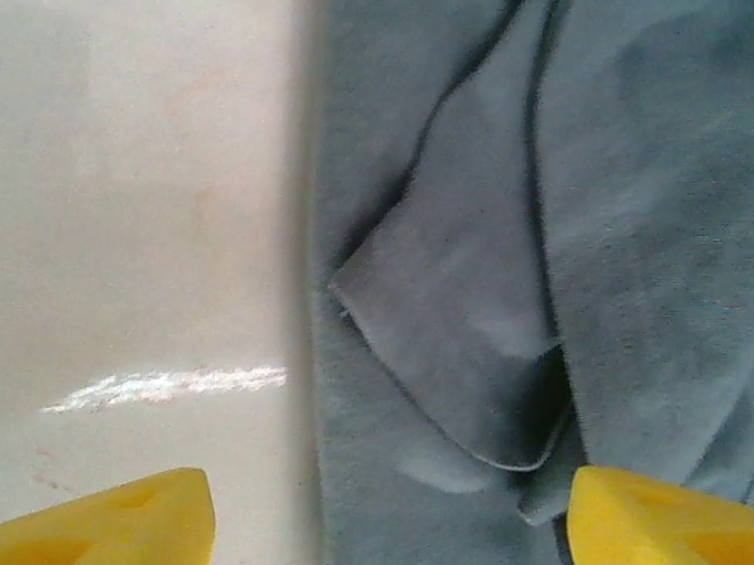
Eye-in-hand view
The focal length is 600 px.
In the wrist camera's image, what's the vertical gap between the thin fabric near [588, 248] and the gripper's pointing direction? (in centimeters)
1 up
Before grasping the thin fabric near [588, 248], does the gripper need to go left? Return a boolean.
False
